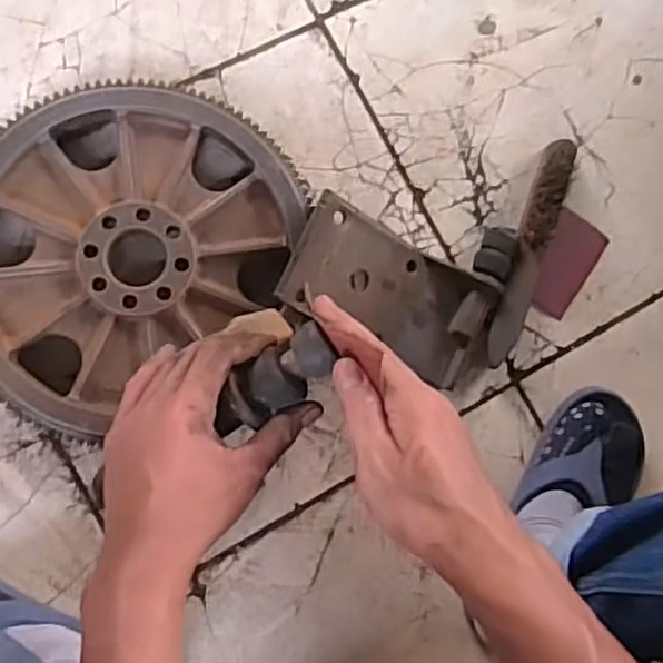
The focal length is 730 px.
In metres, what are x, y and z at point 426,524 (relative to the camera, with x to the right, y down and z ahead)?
(0.045, 0.091, 0.345)

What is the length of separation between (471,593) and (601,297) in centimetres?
47.3

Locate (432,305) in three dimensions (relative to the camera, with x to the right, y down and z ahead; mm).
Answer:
(96, -25, 696)

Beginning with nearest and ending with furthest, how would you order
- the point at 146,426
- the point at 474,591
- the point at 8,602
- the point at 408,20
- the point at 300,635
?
the point at 474,591, the point at 146,426, the point at 8,602, the point at 300,635, the point at 408,20

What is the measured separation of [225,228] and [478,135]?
0.917 ft

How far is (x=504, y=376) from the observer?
2.348 ft

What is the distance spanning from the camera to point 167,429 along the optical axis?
1.220 ft

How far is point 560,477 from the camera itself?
64.7cm

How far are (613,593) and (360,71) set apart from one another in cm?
51.7

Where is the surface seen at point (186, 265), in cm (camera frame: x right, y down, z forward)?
(-12.7, -5.8, 63.9)

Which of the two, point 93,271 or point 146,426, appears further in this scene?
point 93,271

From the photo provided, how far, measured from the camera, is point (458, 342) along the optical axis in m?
0.696

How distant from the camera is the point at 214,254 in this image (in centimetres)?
64.8

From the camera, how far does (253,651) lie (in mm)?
655

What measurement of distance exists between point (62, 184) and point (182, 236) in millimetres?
114

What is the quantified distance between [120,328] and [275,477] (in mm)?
195

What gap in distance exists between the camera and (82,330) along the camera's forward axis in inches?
24.64

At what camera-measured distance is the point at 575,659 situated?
323 mm

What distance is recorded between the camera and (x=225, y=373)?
15.36 inches

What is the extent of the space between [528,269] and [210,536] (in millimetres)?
447

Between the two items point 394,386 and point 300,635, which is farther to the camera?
point 300,635

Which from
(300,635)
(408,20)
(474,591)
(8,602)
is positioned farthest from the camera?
(408,20)

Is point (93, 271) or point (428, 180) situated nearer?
point (93, 271)
